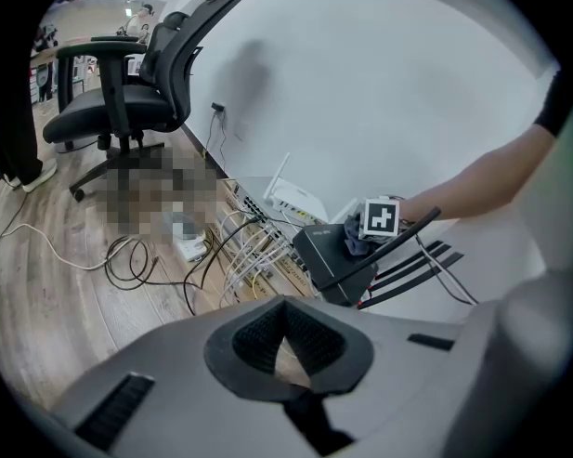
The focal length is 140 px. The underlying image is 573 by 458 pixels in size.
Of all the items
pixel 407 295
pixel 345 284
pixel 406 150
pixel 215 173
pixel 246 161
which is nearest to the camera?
pixel 345 284

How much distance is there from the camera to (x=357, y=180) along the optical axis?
1.384 ft

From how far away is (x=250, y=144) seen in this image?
1.982ft

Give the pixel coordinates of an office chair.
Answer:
(136, 90)

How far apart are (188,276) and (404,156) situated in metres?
0.765

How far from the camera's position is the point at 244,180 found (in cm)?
35.7

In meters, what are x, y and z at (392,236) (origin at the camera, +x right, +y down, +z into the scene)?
(0.194, 0.014, 0.222)

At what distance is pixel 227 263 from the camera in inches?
17.31

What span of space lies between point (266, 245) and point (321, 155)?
1.196 feet

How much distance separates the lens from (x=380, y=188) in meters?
0.389

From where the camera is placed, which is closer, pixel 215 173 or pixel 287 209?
pixel 287 209

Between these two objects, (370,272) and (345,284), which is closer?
(345,284)

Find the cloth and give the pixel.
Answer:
(354, 242)

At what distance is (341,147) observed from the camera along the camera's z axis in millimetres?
409

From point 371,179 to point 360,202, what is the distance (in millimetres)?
81

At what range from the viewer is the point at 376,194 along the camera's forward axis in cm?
40.2

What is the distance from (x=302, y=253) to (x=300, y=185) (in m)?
0.352

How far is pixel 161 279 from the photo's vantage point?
392 millimetres

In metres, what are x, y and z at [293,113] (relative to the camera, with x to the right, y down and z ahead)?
(0.030, -0.438, 0.443)
